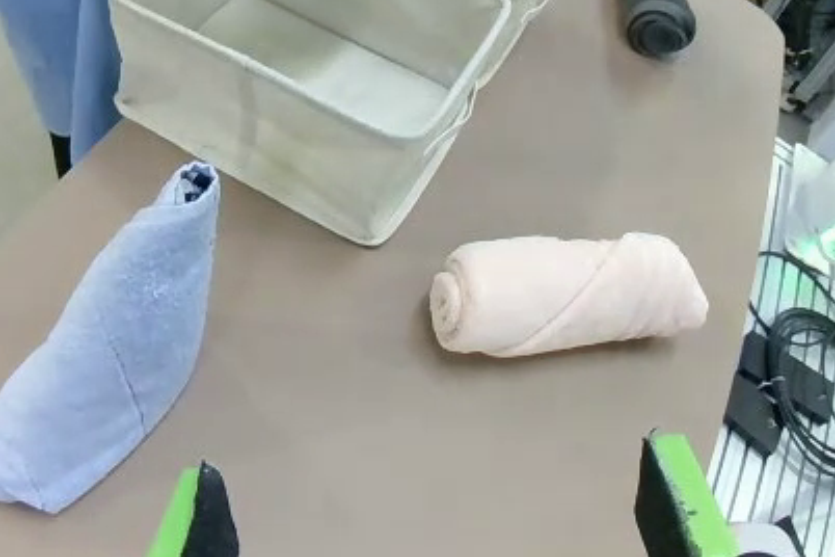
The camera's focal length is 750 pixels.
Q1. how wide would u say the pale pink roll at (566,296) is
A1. about 86 mm

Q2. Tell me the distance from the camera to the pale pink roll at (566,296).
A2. about 555 mm

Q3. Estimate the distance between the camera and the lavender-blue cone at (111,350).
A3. about 423 mm

